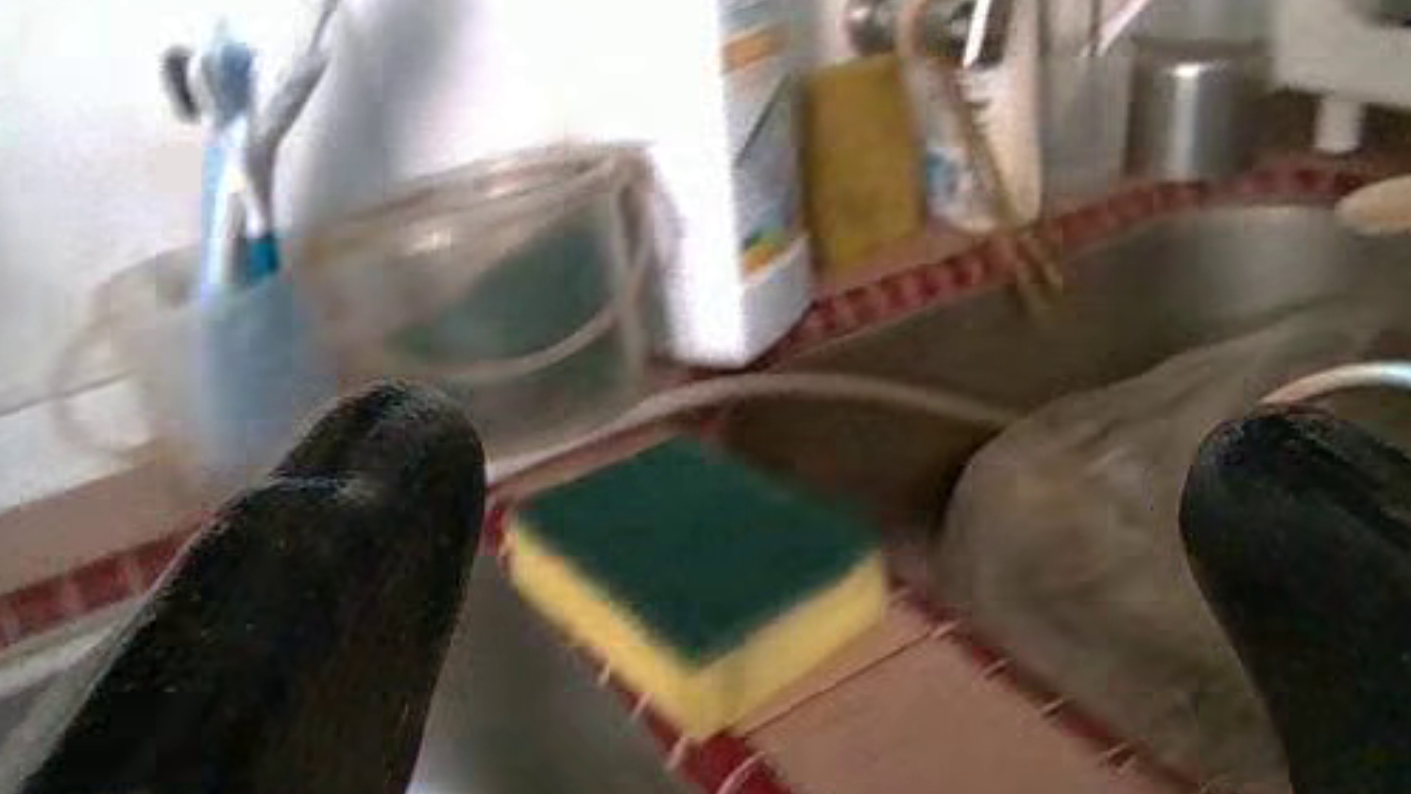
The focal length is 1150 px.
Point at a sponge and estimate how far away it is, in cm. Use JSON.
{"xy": [704, 574], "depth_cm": 31.2}
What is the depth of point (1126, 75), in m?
0.607
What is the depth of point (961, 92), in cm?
55.9
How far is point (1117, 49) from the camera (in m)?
0.605
